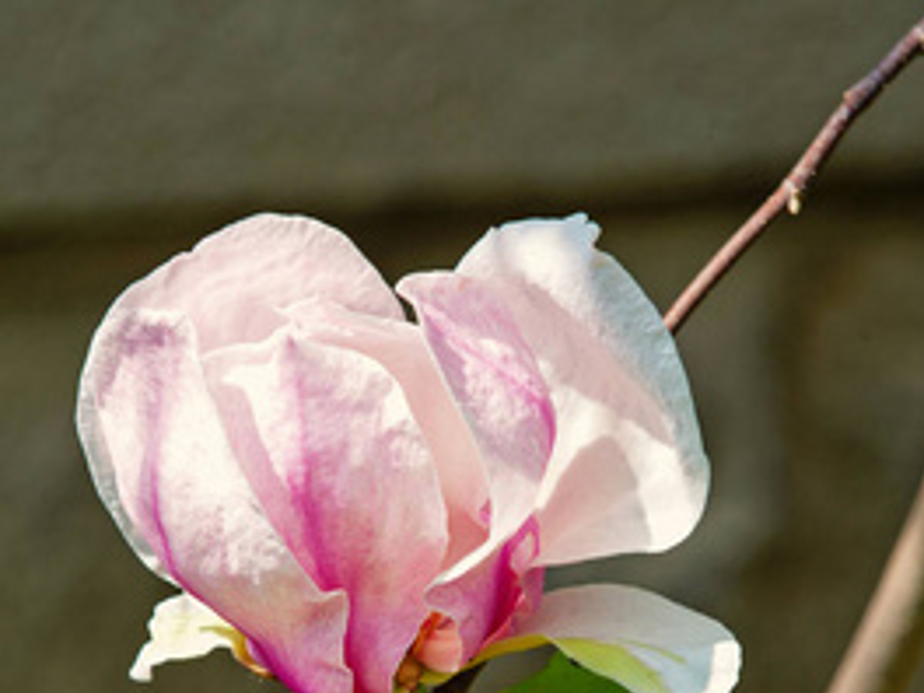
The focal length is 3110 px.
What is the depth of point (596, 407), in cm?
48.7
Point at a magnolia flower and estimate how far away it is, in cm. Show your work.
Pixel: (386, 491)
Opposite edges: (148, 561), (687, 393)
Span in pixels = sqrt((687 - 148)**2 + (561 - 393)**2) = 565 px
Actual span ~ 8.7 cm
Distance from the camera = focal length * actual span / span in pixels = 3110 * 8.7 / 565 = 47.9 cm
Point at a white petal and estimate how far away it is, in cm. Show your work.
Pixel: (600, 393)
Opposite edges: (544, 222), (649, 547)
Span in pixels = sqrt((649 - 544)**2 + (547 - 222)**2) = 342 px
Actual span ~ 5.3 cm
Distance from the camera = focal length * actual span / span in pixels = 3110 * 5.3 / 342 = 48.2 cm
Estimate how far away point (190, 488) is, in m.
0.471
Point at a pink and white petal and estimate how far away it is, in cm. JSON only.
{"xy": [201, 502], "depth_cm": 47.0}
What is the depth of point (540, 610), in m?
0.498
